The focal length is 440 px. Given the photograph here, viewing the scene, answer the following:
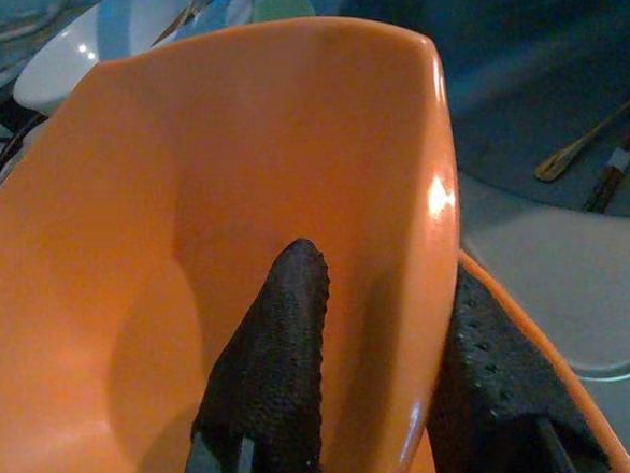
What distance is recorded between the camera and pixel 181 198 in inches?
6.86

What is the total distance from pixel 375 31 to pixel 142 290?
0.439 feet

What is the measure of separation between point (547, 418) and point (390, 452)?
22mm

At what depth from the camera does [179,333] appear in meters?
0.164

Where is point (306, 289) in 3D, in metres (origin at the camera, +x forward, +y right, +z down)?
(0.075, -0.001, 0.009)

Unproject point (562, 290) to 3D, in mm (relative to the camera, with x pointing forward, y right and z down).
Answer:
(139, 80, 18)

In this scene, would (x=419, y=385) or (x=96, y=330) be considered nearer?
(x=419, y=385)

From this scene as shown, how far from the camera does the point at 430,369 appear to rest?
65 millimetres

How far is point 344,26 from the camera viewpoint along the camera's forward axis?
4.35 inches

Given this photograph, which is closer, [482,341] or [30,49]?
[482,341]

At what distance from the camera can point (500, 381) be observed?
0.060 m

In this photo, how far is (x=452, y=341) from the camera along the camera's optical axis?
65 millimetres

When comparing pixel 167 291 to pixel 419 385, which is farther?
pixel 167 291

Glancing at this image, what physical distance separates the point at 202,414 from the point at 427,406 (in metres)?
0.033

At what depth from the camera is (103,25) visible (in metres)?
0.328

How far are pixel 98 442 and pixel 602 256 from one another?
0.602ft

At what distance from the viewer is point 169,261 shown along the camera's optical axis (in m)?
0.180

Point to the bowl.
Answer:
(248, 166)
